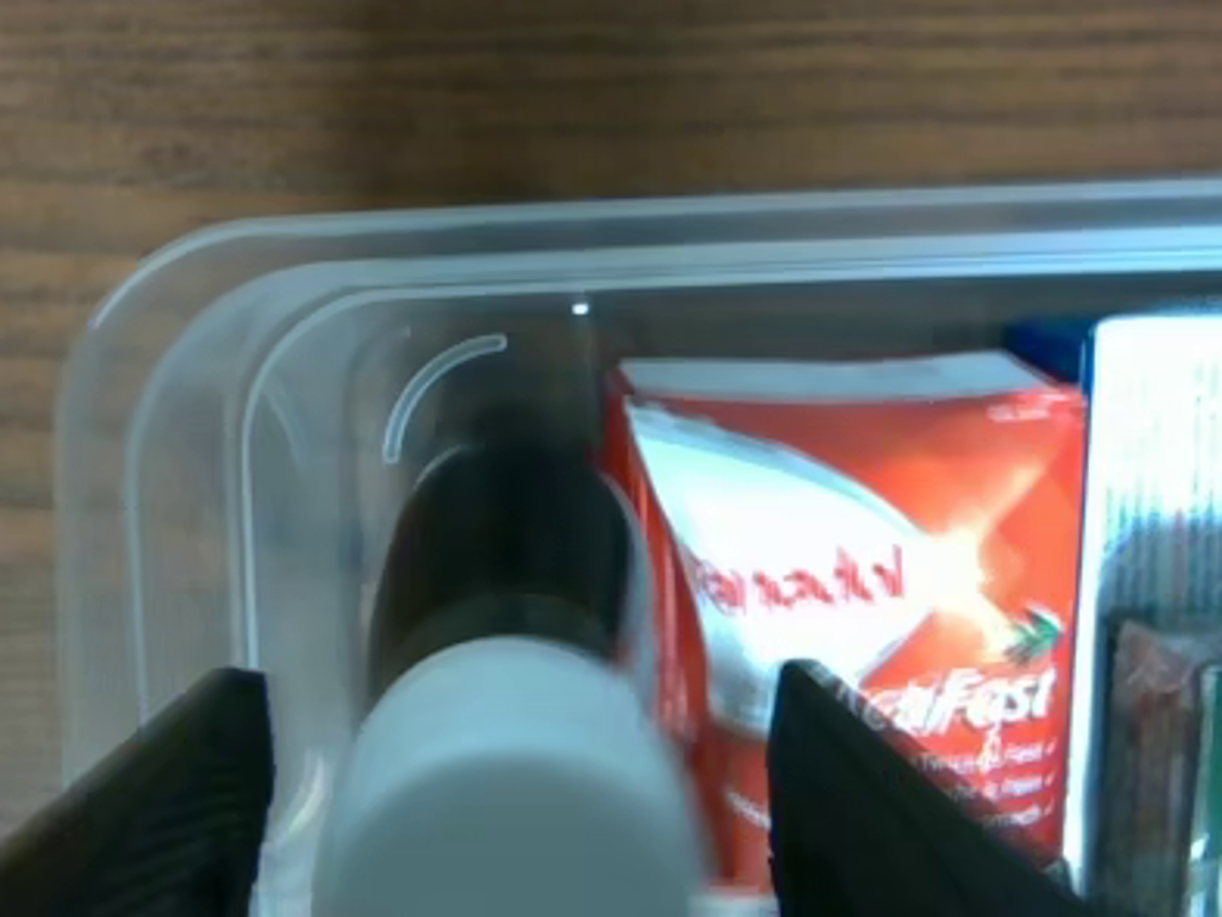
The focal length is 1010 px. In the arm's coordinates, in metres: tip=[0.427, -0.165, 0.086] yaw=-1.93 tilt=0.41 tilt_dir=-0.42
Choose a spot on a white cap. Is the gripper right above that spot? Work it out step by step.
White cap: pixel (508, 803)
Going straight down, the gripper lands at: (482, 715)
Error right in the picture ≈ 0.001 m
Error up in the picture ≈ 0.004 m
Picture right, in the arm's axes = (cos(yaw), sin(yaw)) = (cos(-1.93), sin(-1.93)) = (-0.352, -0.936)
Picture up, in the arm's axes = (-sin(yaw), cos(yaw)) = (0.936, -0.352)
Move = error right × picture right + error up × picture up = 0.001 × (-0.352, -0.936) + 0.004 × (0.936, -0.352) = (0.003, -0.002) m
Goal = tip + move = (0.427, -0.165) + (0.003, -0.002) = (0.430, -0.167) m
Length of the move = √(0.003² + (-0.002)²) = 0.004 m
Lined up (within 0.02 m)? 0.004 < 0.02, so yes
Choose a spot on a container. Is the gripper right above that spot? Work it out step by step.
Container: pixel (303, 346)
Going straight down, the gripper lands at: (482, 715)
Error right in the picture ≈ -0.032 m
Error up in the picture ≈ 0.031 m
Picture right, in the arm's axes = (cos(yaw), sin(yaw)) = (cos(-1.93), sin(-1.93)) = (-0.352, -0.936)
Picture up, in the arm's axes = (-sin(yaw), cos(yaw)) = (0.936, -0.352)
Move = error right × picture right + error up × picture up = -0.032 × (-0.352, -0.936) + 0.031 × (0.936, -0.352) = (0.040, 0.019) m
Goal = tip + move = (0.427, -0.165) + (0.040, 0.019) = (0.467, -0.146) m
Length of the move = √(0.040² + 0.019²) = 0.044 m
Lined up (within 0.02 m)? 0.044 ≥ 0.02, so no
